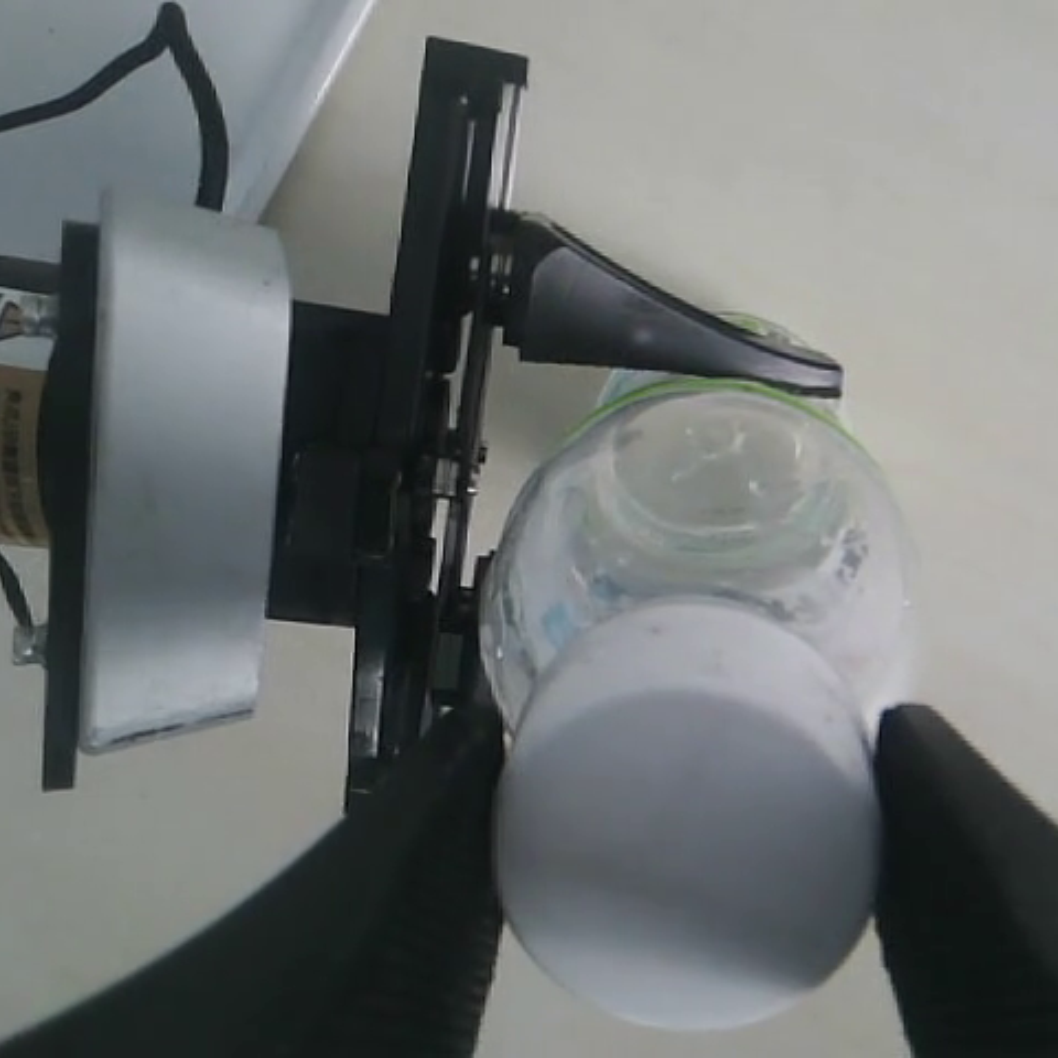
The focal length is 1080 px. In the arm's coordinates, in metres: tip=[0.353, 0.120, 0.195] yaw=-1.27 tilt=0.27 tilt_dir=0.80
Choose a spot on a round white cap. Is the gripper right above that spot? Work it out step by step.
Round white cap: pixel (691, 829)
Where the gripper would land: (694, 790)
Offset right in the image ~ 0.001 m
Offset up in the image ~ 0.003 m
Image right, in the arm's axes = (cos(yaw), sin(yaw)) = (cos(-1.27), sin(-1.27)) = (0.296, -0.955)
Image up, in the arm's axes = (-sin(yaw), cos(yaw)) = (0.955, 0.296)
Move = offset right * image right + offset up * image up = 0.001 * (0.296, -0.955) + 0.003 * (0.955, 0.296) = (0.003, 0.000) m
New position = tip + move = (0.353, 0.120) + (0.003, 0.000) = (0.356, 0.120) m
Distance to move = sqrt(0.003**2 + 0.000**2) = 0.003 m
Lined up (within 0.02 m)? 0.003 < 0.02, so yes
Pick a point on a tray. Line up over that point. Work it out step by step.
Tray: pixel (69, 56)
Where the gripper would land: (694, 790)
Offset right in the image ~ -0.227 m
Offset up in the image ~ 0.139 m
Image right, in the arm's axes = (cos(yaw), sin(yaw)) = (cos(-1.27), sin(-1.27)) = (0.296, -0.955)
Image up, in the arm's axes = (-sin(yaw), cos(yaw)) = (0.955, 0.296)
Move = offset right * image right + offset up * image up = -0.227 * (0.296, -0.955) + 0.139 * (0.955, 0.296) = (0.066, 0.258) m
New position = tip + move = (0.353, 0.120) + (0.066, 0.258) = (0.419, 0.378) m
Distance to move = sqrt(0.066**2 + 0.258**2) = 0.266 m
Lined up before moving (within 0.02 m)? 0.266 >= 0.02, so no
